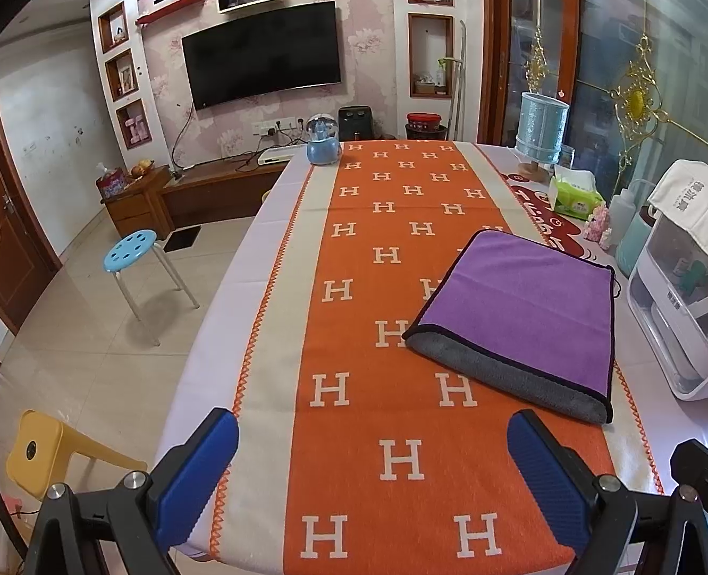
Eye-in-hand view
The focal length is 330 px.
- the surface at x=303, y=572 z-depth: 0.218m
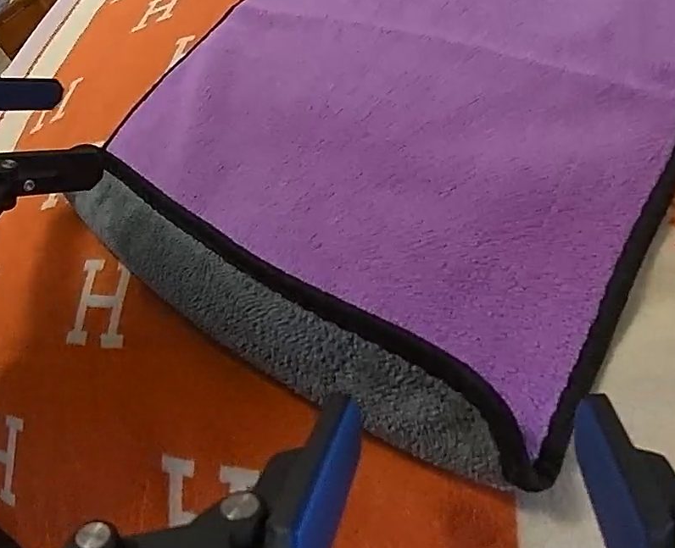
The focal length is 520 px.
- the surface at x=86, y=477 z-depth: 0.197m
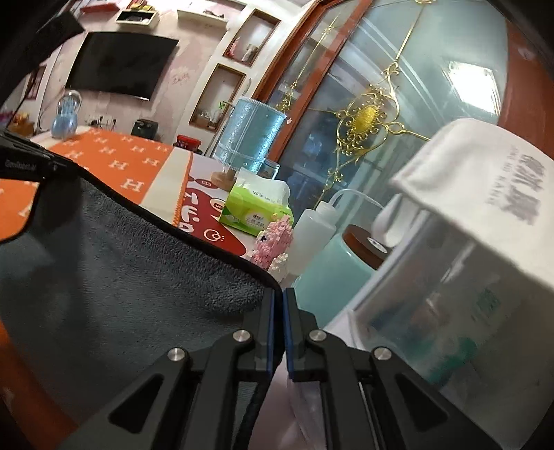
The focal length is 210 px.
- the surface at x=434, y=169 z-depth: 0.076m
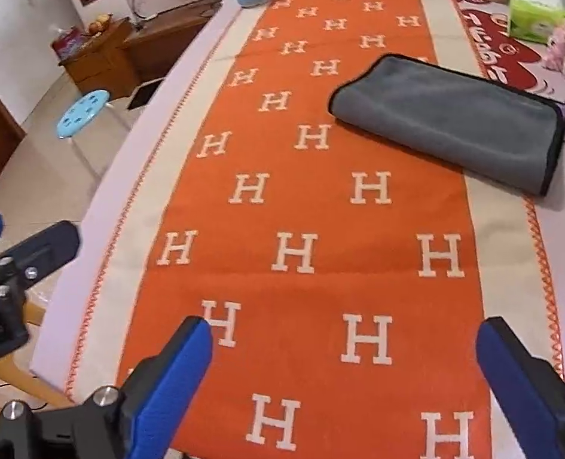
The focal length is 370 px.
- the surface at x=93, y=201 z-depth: 0.541m
